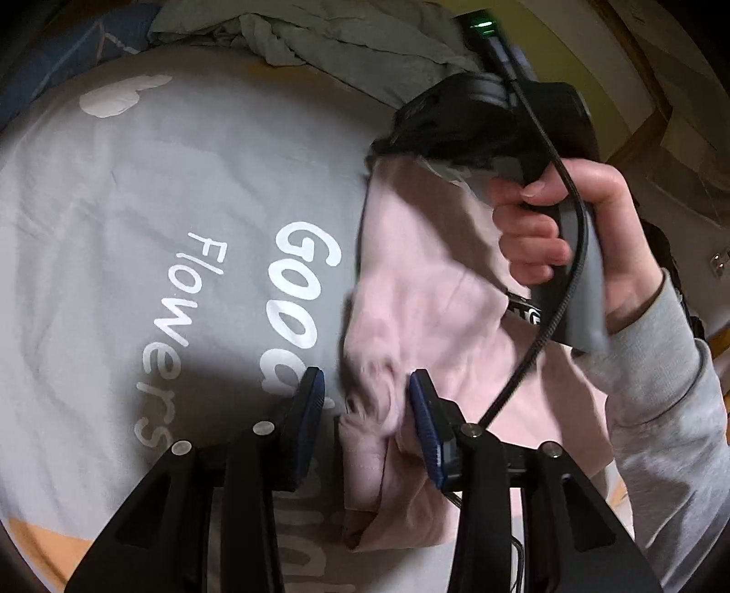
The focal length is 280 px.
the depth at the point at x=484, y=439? ~70 mm.
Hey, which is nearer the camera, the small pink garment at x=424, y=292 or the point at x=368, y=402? The point at x=368, y=402.
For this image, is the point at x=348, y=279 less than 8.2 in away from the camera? Yep.
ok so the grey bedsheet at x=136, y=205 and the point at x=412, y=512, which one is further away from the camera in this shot The grey bedsheet at x=136, y=205.
